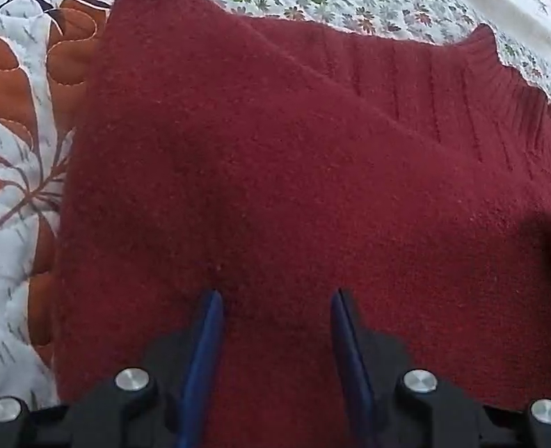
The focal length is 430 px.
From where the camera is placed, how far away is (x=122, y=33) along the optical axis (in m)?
0.13

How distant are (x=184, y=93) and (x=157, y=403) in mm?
95

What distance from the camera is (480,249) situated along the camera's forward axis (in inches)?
6.15

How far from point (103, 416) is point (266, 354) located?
5.4 centimetres

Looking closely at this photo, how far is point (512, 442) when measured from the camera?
0.06 metres

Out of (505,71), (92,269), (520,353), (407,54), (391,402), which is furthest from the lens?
(505,71)

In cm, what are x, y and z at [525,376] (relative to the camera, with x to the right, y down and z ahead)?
(9.8, 6.2, 14.1)

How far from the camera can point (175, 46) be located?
13.7cm

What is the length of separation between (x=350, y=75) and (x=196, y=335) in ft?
0.47

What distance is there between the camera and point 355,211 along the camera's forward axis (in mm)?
142

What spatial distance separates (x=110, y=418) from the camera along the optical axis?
0.217 ft

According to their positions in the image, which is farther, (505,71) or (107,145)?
(505,71)

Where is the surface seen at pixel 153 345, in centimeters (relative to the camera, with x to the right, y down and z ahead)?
(-2.7, 2.7, 9.1)

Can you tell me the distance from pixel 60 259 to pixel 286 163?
0.07 meters

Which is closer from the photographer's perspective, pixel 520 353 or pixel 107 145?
pixel 107 145

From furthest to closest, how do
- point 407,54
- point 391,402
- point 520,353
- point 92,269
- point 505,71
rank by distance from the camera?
point 505,71 > point 407,54 > point 520,353 > point 92,269 > point 391,402

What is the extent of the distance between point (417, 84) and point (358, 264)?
0.13 m

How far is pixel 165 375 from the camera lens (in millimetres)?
82

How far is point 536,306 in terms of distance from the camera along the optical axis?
155mm

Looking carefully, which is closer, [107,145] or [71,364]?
[71,364]

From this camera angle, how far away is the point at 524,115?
24.6cm

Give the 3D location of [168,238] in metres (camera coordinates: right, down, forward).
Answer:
(-0.029, 0.004, 0.114)

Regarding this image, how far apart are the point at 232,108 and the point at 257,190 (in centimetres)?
3.0
